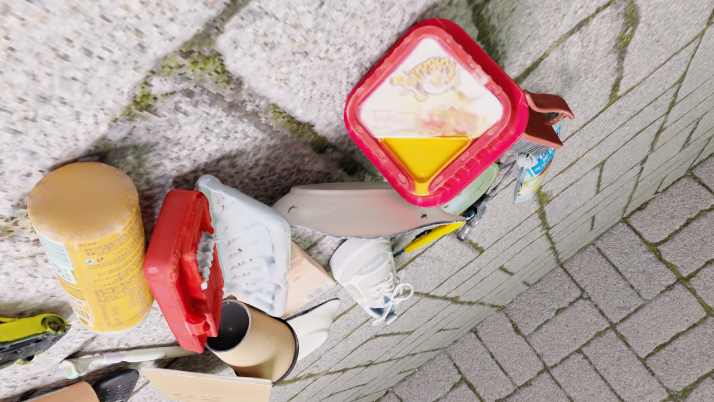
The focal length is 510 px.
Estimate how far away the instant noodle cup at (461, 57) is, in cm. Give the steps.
Opposite edges: (377, 168), (491, 58)
True size across the line of sight ≈ 13.1 cm
Size in the image = √((491 - 377)² + (168 - 58)²) = 158 px
Depth = focal length × true size / size in the image = 510 × 13.1 / 158 = 42.3 cm
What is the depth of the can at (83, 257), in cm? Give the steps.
Opposite edges: (63, 165), (140, 322)
True size across the line of sight ≈ 11.9 cm
Size in the image = √((140 - 63)² + (322 - 165)²) = 175 px
Depth = focal length × true size / size in the image = 510 × 11.9 / 175 = 34.7 cm
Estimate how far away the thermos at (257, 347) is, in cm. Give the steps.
Opposite edges: (207, 337), (290, 372)
True size across the line of sight ≈ 11.0 cm
Size in the image = √((290 - 207)² + (372 - 337)²) = 90 px
Depth = focal length × true size / size in the image = 510 × 11.0 / 90 = 62.3 cm
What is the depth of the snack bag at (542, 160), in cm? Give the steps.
Opposite edges: (553, 124), (523, 201)
True size across the line of sight ≈ 11.9 cm
Size in the image = √((553 - 523)² + (201 - 124)²) = 83 px
Depth = focal length × true size / size in the image = 510 × 11.9 / 83 = 73.1 cm
